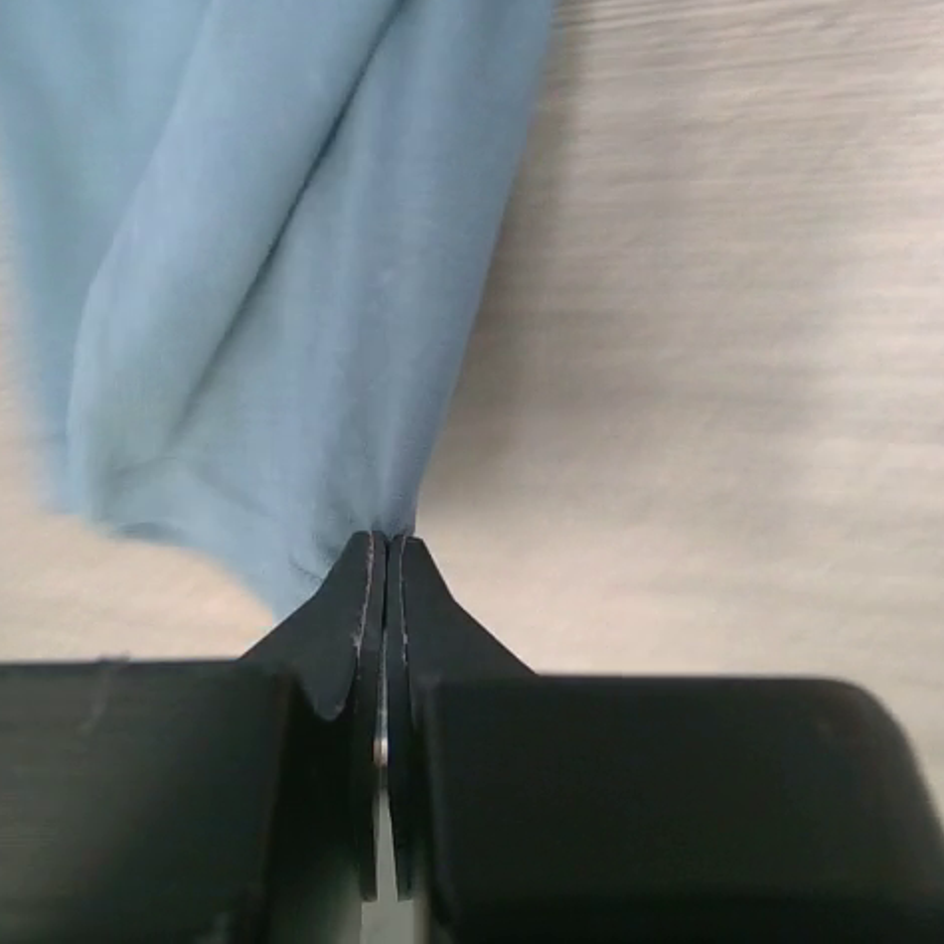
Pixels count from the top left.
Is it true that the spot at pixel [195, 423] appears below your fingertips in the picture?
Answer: no
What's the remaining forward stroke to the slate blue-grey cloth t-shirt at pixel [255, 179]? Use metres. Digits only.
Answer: 0.102
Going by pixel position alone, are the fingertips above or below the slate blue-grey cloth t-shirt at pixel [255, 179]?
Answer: below
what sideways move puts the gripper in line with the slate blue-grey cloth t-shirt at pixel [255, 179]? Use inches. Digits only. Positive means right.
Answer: -1.4
